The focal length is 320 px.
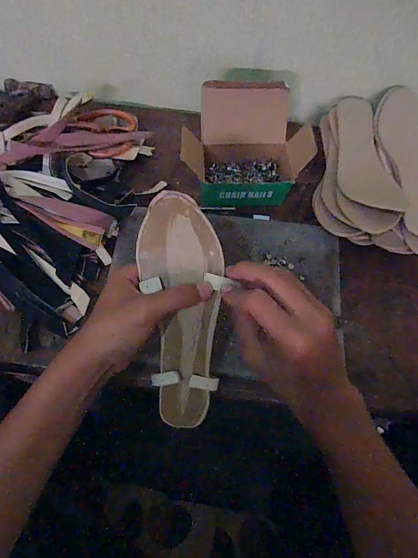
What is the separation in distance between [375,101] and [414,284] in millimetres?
273

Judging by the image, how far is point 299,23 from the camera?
47.8cm

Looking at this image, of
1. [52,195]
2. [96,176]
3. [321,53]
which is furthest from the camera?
[321,53]

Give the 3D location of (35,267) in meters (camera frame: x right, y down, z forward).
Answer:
(-0.218, -0.012, 0.385)

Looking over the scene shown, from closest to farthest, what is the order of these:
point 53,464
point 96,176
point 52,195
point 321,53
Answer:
1. point 53,464
2. point 52,195
3. point 96,176
4. point 321,53

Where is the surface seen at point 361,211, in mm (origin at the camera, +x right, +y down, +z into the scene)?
(187, -79, 425)

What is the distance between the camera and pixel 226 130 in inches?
18.82

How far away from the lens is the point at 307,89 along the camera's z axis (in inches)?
20.87

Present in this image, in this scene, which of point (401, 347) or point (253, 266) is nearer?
point (253, 266)

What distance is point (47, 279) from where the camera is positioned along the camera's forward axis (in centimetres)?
38.6

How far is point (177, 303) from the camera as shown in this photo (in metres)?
0.272

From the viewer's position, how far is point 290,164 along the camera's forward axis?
46.5cm

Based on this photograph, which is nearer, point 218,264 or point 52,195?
point 218,264

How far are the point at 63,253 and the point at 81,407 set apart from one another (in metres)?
0.200

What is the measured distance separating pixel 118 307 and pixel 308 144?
0.333 m

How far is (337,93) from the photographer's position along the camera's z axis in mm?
533

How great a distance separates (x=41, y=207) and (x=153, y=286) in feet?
0.715

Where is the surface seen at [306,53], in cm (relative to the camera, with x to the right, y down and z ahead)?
(13.3, -31.0, 50.1)

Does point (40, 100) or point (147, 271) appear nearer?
point (147, 271)

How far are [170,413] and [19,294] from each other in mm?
238

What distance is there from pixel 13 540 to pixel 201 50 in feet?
2.023

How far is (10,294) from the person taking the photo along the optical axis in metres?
0.379

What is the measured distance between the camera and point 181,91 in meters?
0.536
